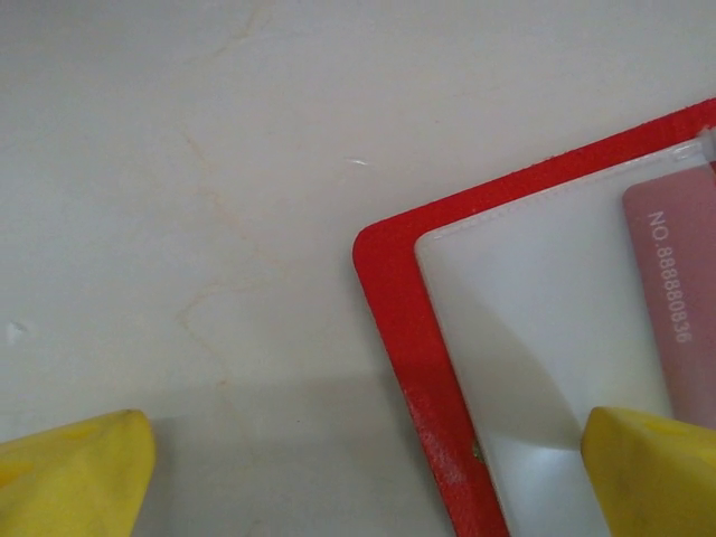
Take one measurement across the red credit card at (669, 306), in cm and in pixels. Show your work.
Real span ≈ 4.8 cm
Edge pixels: (669, 175), (669, 395)
Span in the image = 395 - 175 = 220 px
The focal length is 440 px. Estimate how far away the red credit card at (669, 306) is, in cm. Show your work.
Distance from the camera = focal length * real span / span in the image = 440 * 4.8 / 220 = 9.6 cm
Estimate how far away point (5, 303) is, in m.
0.102
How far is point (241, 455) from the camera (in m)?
0.104
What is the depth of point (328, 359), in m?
0.100
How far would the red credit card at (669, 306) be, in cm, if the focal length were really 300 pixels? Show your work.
Distance from the camera = focal length * real span / span in the image = 300 * 4.8 / 220 = 6.5 cm
